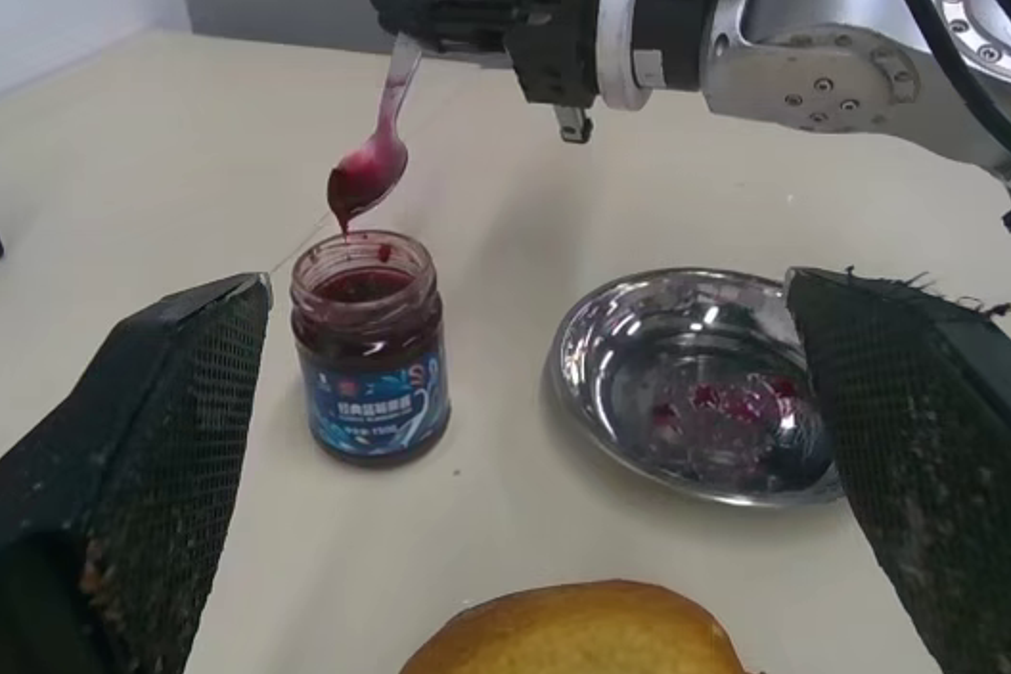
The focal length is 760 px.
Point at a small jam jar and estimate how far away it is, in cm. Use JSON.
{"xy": [368, 307], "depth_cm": 25.6}
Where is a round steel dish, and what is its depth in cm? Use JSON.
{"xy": [674, 364], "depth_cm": 32.2}
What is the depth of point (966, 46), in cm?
21.1
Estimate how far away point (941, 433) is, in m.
0.069
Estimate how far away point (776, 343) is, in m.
0.323
